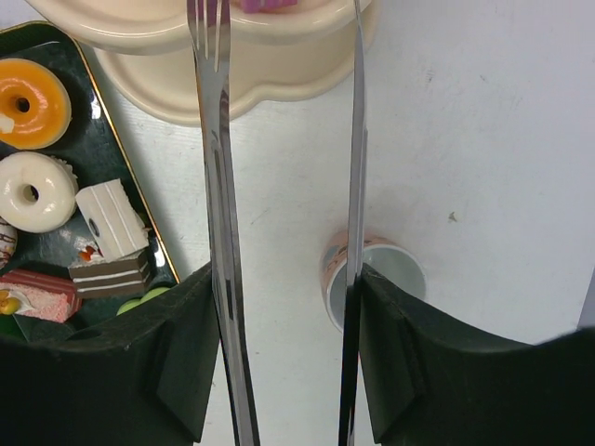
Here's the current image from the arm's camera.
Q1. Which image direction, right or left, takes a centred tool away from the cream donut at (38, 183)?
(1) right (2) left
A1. (1) right

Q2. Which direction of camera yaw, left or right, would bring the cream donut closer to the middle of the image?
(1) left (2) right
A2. (1) left

